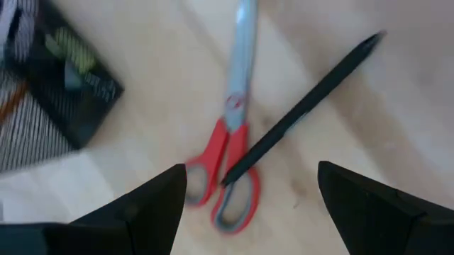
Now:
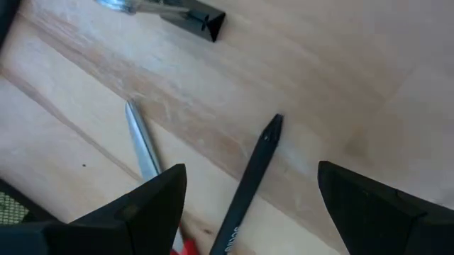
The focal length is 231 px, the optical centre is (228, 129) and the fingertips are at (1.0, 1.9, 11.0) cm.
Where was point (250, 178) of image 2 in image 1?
[324, 85]
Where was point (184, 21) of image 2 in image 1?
out of view
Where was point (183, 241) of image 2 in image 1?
[241, 123]
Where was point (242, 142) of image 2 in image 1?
[334, 51]
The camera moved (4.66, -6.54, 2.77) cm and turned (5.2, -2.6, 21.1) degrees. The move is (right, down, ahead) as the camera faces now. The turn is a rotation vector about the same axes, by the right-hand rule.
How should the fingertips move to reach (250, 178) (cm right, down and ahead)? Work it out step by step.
Match in image 1: (324, 85)
Lens distortion: small
Corrected for the turn = (324, 85) rotated by (-5.2, 2.6, -21.1) degrees = (316, 72)
Shift in y = 72 - 178 = -106 px
Pixels from centre = 72 - 129 = -57 px
Depth = (focal length * move down - pixels from centre * move ahead) / shift = (231 * (-6.54) - (-57) * 2.77) / (-106) = (-1510.74 - (-157.89)) / (-106) = -1352.85 / (-106) = 12.8 cm
Right of the camera = (x - centre x) * depth / focal length = (250 - 228) * 12.8 / 231 = 1.2 cm
Down from the camera = (y - centre y) * depth / focal length = (178 - 129) * 12.8 / 231 = 2.7 cm
From the fingertips = (right, down, depth) - fingertips = (1.2, 2.7, 12.8) - (1.0, 1.9, 11.0) = (0.2, 0.8, 1.8) cm
Between the fingers? maybe
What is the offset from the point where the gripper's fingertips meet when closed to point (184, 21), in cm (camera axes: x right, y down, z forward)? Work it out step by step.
Match in image 1: out of view, so can't triangulate
Estimated depth ~ 10.3 cm
Right of the camera = (x - centre x) * depth / focal length = (184 - 228) * 10.3 / 231 = -2.0 cm
Down from the camera = (y - centre y) * depth / focal length = (21 - 129) * 10.3 / 231 = -4.8 cm
From the fingertips = (right, down, depth) - fingertips = (-2.0, -4.8, 10.3) - (1.0, 1.9, 11.0) = (-3.0, -6.7, -0.7) cm
Between the fingers? no
